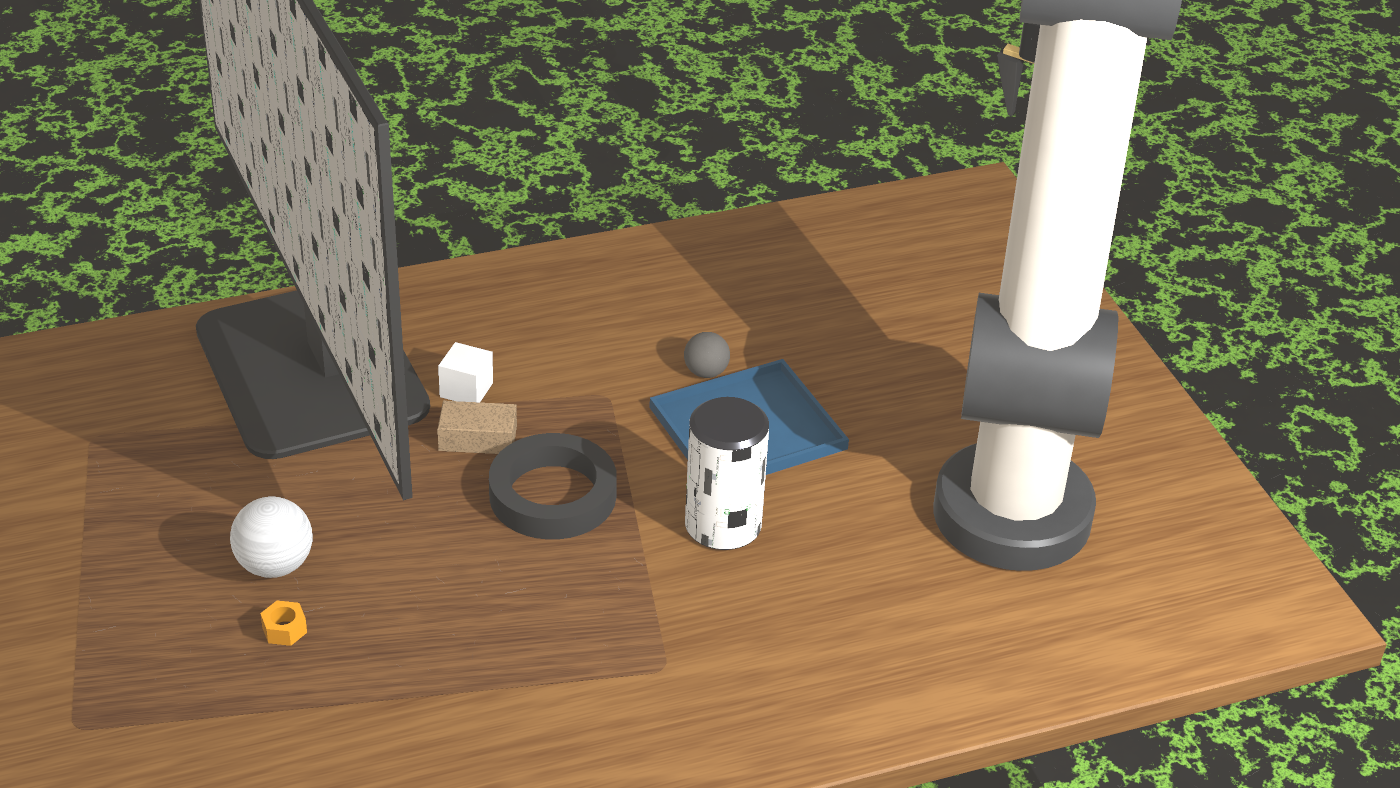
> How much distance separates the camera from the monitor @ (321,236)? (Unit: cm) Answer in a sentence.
The camera is 182 centimeters from the monitor @ (321,236).
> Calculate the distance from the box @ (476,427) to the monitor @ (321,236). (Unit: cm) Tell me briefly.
Roughly 23 centimeters in a straight line.
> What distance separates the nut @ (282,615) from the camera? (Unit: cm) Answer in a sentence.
It's 178 centimeters away.
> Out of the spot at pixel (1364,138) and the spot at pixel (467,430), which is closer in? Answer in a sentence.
It looks like the spot at pixel (467,430) is nearer.
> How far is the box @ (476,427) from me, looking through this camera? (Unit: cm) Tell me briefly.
Estimated at 194 centimeters.
